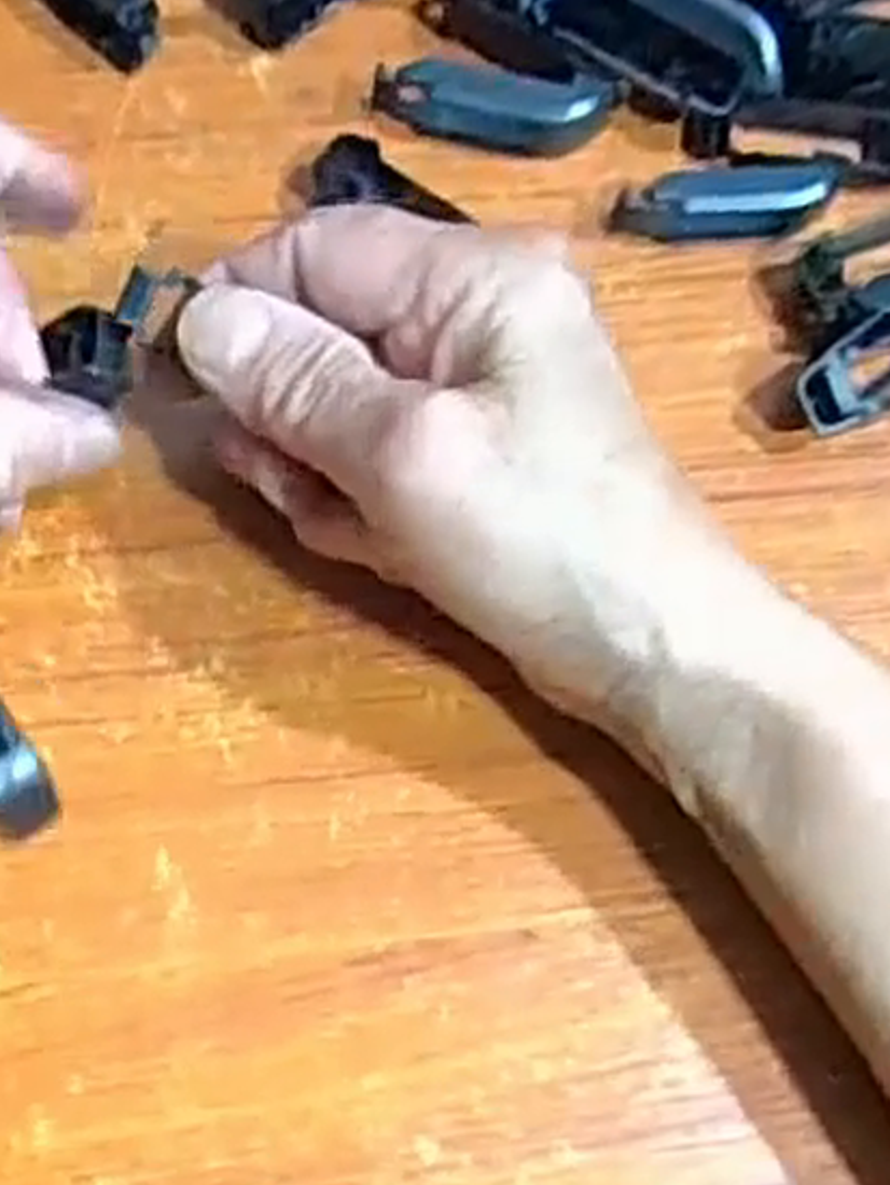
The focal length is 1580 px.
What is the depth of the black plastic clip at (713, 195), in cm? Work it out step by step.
Edge pixels: (613, 207), (837, 192)
Physical size ≈ 5.3 cm
Apparent size = √((837 − 613)² + (207 − 192)²) = 225 px
Depth = focal length × physical size / apparent size = 1580 × 5.3 / 225 = 37.2 cm
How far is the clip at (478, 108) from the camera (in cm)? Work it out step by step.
Edge pixels: (370, 94), (607, 125)
Physical size ≈ 5.7 cm
Apparent size = √((607 − 370)² + (125 − 94)²) = 239 px
Depth = focal length × physical size / apparent size = 1580 × 5.7 / 239 = 37.7 cm
